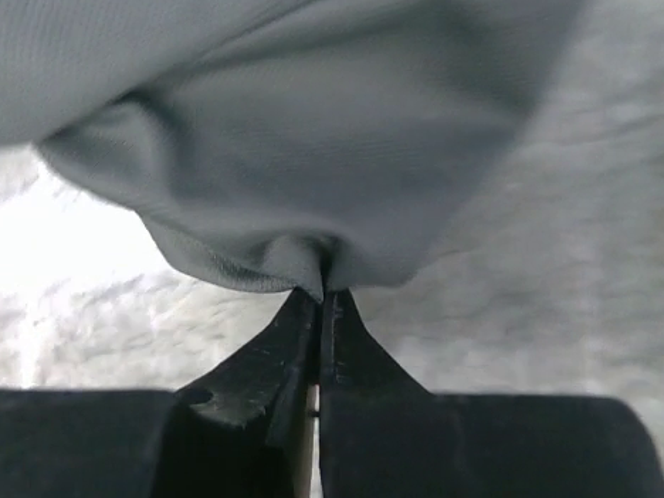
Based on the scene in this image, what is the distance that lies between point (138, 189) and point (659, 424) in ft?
0.60

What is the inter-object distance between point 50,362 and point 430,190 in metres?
0.12

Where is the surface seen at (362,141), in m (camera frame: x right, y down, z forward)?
(0.008, -0.028, 0.143)

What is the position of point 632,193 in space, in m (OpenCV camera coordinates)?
(0.087, -0.016, 0.159)

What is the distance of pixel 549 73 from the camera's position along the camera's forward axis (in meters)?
0.14

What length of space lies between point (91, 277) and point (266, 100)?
0.07 metres

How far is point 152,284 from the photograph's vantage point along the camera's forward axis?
15.9 centimetres

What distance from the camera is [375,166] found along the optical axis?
14.7cm

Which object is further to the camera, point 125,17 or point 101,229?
point 101,229

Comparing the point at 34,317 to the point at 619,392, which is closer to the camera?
the point at 34,317

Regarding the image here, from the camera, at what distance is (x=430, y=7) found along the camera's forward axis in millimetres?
128

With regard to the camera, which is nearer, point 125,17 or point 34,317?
point 125,17

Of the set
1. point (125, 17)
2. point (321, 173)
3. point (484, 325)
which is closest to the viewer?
point (125, 17)

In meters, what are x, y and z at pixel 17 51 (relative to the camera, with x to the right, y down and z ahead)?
(-0.068, -0.043, 0.119)

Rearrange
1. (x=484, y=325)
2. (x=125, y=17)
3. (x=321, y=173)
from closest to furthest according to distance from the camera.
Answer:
(x=125, y=17) < (x=321, y=173) < (x=484, y=325)

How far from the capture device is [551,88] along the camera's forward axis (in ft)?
0.48

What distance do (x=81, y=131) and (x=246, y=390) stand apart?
0.292 ft

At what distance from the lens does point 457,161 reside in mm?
150

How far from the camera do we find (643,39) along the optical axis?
0.14 m

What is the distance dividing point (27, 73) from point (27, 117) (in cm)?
1.1

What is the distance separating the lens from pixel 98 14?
0.12 metres

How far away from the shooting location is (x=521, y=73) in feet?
0.46
